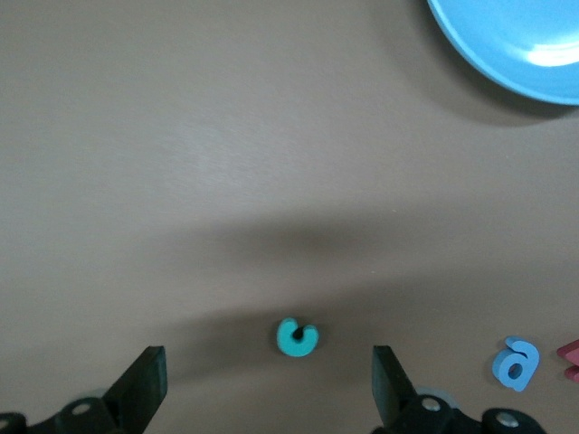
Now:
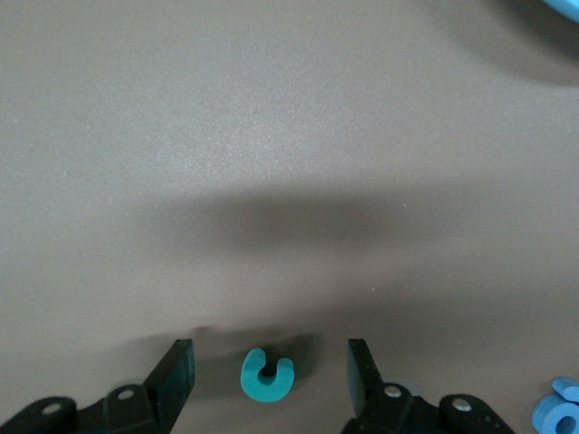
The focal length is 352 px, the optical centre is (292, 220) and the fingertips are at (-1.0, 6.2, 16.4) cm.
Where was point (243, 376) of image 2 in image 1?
[278, 337]
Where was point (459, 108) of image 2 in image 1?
[429, 142]
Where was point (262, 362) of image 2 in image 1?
[294, 327]
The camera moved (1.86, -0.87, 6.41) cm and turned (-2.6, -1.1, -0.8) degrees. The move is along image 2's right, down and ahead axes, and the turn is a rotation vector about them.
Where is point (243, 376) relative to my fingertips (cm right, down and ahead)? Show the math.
In image 1: (278, 337)
Lens distortion: small
With the camera's turn undone = (278, 337) rotated by (2.6, 1.1, 0.8) degrees = (283, 319)
Parallax in y = 319 - 376 = -57 px
Pixels from centre = 319 - 220 = 99 px
Depth = (focal length × move down - pixels from centre × move ahead) / parallax = (352 × (-0.87) - 99 × 6.41) / (-57) = (-306.24 - 634.59) / (-57) = -940.83 / (-57) = 16.5 cm
Right of the camera = (x - centre x) × depth / focal length = (243 - 292) × 16.5 / 352 = -2.3 cm
Down from the camera = (y - centre y) × depth / focal length = (376 - 220) × 16.5 / 352 = 7.3 cm
From the fingertips = (right, down, depth) - fingertips = (-2.3, 7.3, 16.5) - (-1.0, 6.2, 16.4) = (-1.3, 1.1, 0.1) cm
Between the fingers? maybe
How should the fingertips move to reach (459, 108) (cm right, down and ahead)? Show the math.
In image 1: (429, 142)
Lens distortion: small
With the camera's turn undone = (429, 142) rotated by (2.6, 1.1, 0.8) degrees = (440, 126)
Parallax in x = 440 - 459 = -19 px
Pixels from centre = 440 - 292 = 148 px
Depth = (focal length × move right - pixels from centre × move ahead) / parallax = (352 × 1.86 - 148 × 6.41) / (-19) = (654.72 - 948.68) / (-19) = -293.96 / (-19) = 15.5 cm
Right of the camera = (x - centre x) × depth / focal length = (459 - 292) × 15.5 / 352 = 7.4 cm
Down from the camera = (y - centre y) × depth / focal length = (108 - 220) × 15.5 / 352 = -4.9 cm
From the fingertips = (right, down, depth) - fingertips = (7.4, -4.9, 15.5) - (-1.0, 6.2, 16.4) = (8.4, -11.1, -0.9) cm
Between the fingers? no
